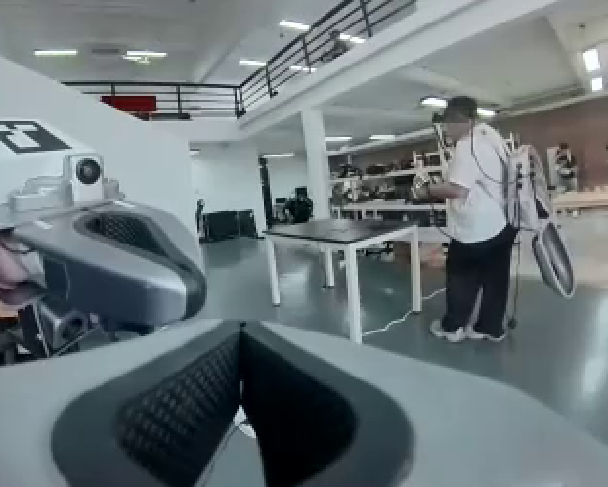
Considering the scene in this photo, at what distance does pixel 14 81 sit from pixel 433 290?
4.758m

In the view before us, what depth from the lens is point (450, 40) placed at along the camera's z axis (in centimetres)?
206.6

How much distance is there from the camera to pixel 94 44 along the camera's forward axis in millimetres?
4614

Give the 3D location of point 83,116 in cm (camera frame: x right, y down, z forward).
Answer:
(-258.0, -140.2, 261.5)

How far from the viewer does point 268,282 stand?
326.2 cm

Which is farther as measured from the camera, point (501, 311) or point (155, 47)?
point (155, 47)

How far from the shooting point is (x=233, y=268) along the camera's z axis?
3918mm

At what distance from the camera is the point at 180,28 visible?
507.8cm

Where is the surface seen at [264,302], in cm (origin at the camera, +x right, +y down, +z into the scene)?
(-33.8, 53.0, 268.1)

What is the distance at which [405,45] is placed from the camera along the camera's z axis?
95.44 inches

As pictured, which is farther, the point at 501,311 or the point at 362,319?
the point at 362,319

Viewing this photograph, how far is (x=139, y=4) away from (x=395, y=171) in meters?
5.594

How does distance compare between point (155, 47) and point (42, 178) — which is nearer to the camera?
point (42, 178)

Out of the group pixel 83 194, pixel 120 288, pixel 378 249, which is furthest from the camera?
pixel 378 249

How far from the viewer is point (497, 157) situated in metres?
1.382

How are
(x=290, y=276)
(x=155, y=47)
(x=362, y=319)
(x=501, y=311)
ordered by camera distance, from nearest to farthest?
(x=501, y=311)
(x=362, y=319)
(x=290, y=276)
(x=155, y=47)

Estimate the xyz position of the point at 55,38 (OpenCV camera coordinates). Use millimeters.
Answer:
(-5320, -4257, 3904)

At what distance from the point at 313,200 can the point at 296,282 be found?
4.879 ft

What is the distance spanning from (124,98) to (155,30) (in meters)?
2.406

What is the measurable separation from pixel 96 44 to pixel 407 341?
7834 millimetres

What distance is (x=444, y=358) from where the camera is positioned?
1.573 meters

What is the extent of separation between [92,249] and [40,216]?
59 millimetres

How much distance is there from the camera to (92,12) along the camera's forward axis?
3.601m
